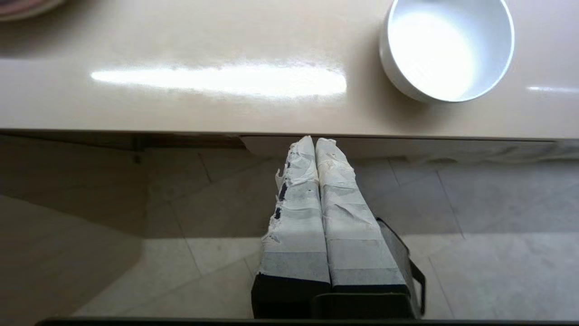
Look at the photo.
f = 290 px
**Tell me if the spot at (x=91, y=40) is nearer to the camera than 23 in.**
yes

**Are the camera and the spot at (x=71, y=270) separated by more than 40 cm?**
yes

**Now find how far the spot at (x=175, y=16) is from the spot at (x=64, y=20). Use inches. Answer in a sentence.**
The distance separating the spot at (x=64, y=20) and the spot at (x=175, y=16) is roughly 4.0 in.

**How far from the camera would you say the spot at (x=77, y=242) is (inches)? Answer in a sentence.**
Measured from the camera, the spot at (x=77, y=242) is 28.2 in away.

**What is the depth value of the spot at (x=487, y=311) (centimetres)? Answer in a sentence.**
In camera coordinates, the spot at (x=487, y=311) has a depth of 130.0 cm.

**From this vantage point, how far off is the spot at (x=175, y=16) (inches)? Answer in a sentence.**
The z-distance from the camera to the spot at (x=175, y=16) is 11.4 in.

